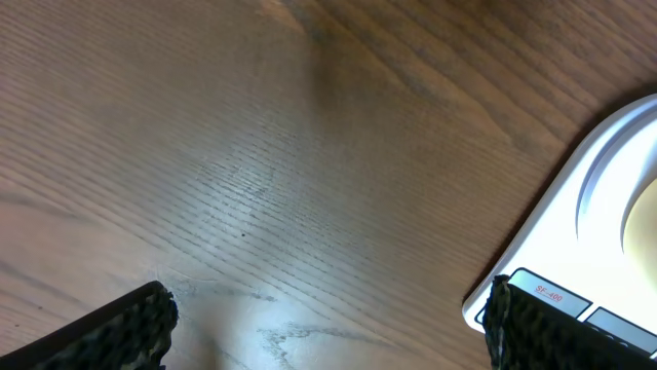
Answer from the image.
<question>Tell me the sideways offset of the scale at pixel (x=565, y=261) relative to the end effector. Answer in a sentence.</question>
<answer>It comes to 163 mm right.</answer>
<question>how much further forward from the gripper tips to the scale
Answer in a sentence.</question>
<answer>The scale is 113 mm ahead.</answer>
